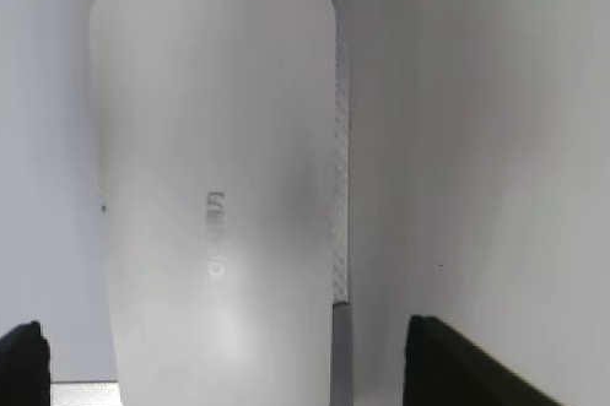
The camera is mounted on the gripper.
The fingertips would draw even with the eraser near (216,194) after a forward move of 2.2 inches.
In the wrist camera image, pointing straight at the eraser near (216,194) requires the gripper to move up.
